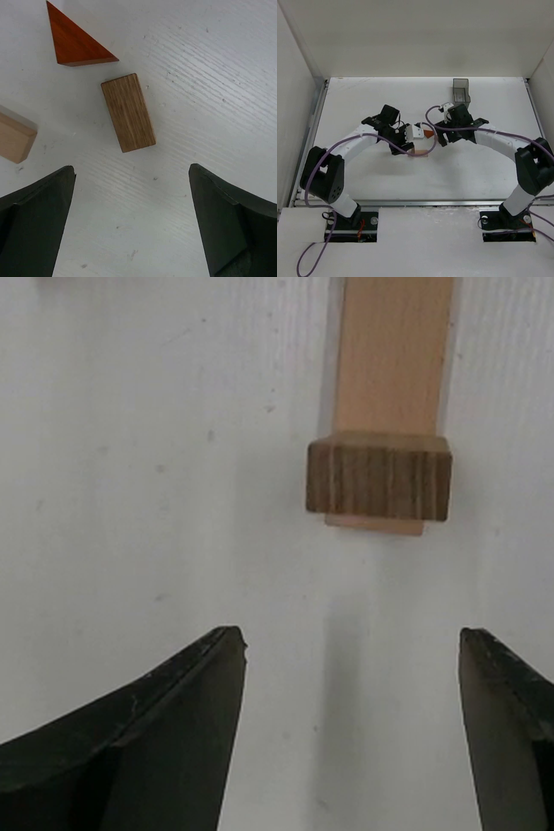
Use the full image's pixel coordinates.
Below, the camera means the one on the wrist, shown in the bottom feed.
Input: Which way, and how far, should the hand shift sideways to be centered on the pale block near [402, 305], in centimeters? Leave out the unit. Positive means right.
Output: 1.4
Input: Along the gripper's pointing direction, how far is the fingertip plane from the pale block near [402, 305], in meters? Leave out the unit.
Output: 0.090
